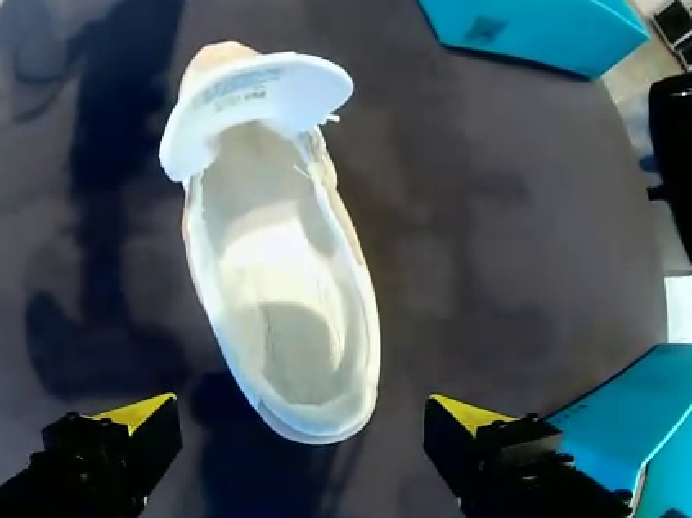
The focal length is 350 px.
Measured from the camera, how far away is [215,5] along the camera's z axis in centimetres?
28.3

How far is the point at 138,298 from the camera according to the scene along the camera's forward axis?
231mm

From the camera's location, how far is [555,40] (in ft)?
0.974

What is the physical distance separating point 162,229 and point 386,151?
0.197 metres

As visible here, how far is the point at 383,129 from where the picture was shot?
0.953ft

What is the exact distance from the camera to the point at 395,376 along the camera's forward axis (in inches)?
10.24

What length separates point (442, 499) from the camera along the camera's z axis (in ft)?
0.827

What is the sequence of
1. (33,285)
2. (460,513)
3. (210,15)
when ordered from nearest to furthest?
(33,285)
(460,513)
(210,15)

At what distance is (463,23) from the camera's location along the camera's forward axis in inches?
11.19

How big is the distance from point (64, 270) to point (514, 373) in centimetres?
41.1

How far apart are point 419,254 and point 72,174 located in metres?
0.316

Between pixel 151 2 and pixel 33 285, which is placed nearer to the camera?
pixel 33 285

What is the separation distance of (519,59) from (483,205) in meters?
0.234

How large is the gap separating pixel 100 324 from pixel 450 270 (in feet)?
0.961

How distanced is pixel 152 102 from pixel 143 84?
0.094 ft

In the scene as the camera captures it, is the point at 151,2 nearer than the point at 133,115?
No

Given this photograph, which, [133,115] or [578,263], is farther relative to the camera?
[578,263]

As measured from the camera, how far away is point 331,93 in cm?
12.3

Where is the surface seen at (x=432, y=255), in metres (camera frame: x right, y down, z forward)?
(0.072, -0.003, 0.281)

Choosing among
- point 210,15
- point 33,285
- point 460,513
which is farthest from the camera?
point 210,15

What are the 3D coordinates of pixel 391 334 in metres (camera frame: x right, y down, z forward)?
(0.037, 0.058, 0.265)

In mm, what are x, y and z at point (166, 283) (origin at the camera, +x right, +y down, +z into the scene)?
(-137, 18, 237)

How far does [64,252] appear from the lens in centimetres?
22.2
